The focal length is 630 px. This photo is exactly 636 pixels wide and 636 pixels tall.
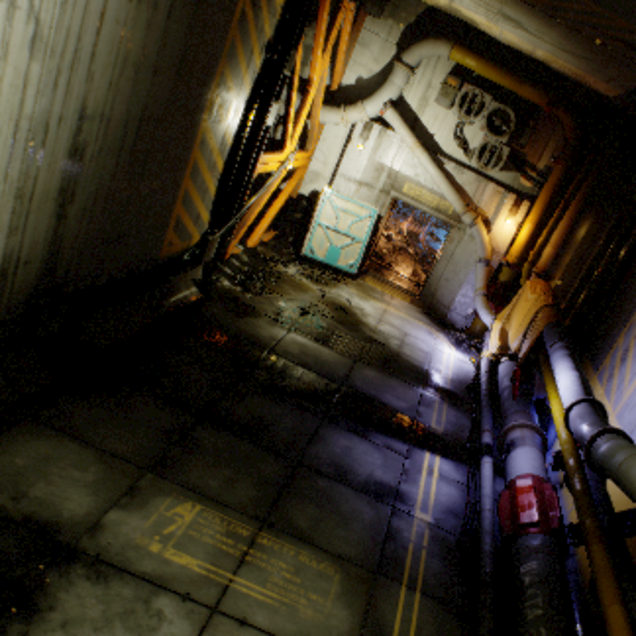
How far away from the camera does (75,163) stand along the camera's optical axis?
790 centimetres

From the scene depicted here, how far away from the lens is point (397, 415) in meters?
11.5

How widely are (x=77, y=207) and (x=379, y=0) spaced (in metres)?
11.5

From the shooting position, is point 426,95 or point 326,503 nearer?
point 326,503

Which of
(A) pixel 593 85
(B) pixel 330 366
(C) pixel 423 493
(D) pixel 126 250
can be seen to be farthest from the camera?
(A) pixel 593 85

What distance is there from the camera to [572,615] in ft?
22.1

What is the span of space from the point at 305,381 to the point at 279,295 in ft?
12.6

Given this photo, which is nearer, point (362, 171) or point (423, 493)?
point (423, 493)

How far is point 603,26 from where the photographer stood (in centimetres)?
941

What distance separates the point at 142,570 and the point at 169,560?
1.01ft

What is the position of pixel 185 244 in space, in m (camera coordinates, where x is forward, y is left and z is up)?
(12.16, 2.27, 1.26)

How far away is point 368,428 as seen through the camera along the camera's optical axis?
10.6 m

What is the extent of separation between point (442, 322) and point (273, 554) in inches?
460

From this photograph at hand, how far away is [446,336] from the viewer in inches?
666

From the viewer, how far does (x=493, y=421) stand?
1293 cm

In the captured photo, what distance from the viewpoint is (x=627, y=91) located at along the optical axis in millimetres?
13309

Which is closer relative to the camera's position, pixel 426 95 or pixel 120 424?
pixel 120 424

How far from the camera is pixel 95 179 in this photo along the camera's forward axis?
8.42 metres

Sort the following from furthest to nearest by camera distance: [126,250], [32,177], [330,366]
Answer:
1. [330,366]
2. [126,250]
3. [32,177]

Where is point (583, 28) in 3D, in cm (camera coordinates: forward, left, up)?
(1019, -441, 471)

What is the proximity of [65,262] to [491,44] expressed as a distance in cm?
1259

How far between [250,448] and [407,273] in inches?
515

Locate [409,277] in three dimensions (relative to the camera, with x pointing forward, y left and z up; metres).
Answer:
(20.43, -3.10, 1.24)
